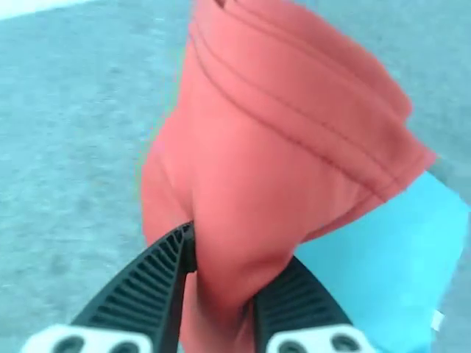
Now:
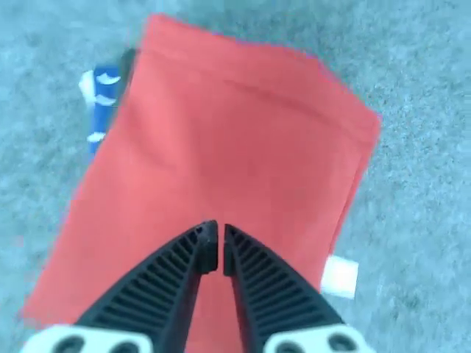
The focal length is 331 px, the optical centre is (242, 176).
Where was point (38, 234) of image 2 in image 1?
hidden
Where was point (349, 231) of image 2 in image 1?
[448, 300]
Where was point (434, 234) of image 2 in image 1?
out of view
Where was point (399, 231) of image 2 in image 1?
out of view
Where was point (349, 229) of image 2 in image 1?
[449, 298]
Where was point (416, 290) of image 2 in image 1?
out of view
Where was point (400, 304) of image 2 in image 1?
out of view
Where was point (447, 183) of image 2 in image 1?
out of view
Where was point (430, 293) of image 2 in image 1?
out of view
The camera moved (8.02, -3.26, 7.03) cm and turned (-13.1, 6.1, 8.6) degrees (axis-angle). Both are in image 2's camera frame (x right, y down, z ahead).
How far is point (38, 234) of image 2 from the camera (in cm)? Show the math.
Same point in image 1: hidden, so can't triangulate
Depth by eye ≈ 25.2 cm
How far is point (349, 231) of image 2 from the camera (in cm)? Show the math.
Same point in image 1: (448, 300)
Lens distortion: small
With the camera's turn undone = (448, 300) rotated by (13.1, -6.1, -8.6) degrees = (403, 189)
Disparity in x = 403 − 349 = 54 px
Pixels from centre = 403 − 242 = 161 px
Depth = (focal length × move right − pixels from centre × move ahead) / disparity = (331 × 8.02 − 161 × 7.03) / 54 = (2654.62 − 1131.83) / 54 = 1522.79 / 54 = 28.2 cm
